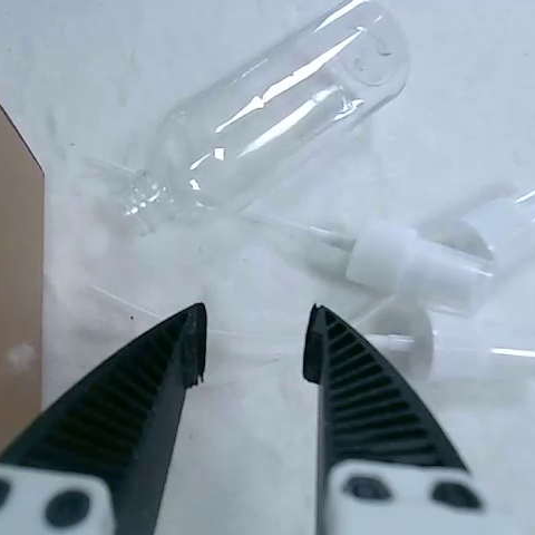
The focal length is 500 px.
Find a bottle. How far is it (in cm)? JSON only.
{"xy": [340, 67], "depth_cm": 21.5}
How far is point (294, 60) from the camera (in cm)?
21.8
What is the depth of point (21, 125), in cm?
21.4
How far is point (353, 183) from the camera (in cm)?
19.8
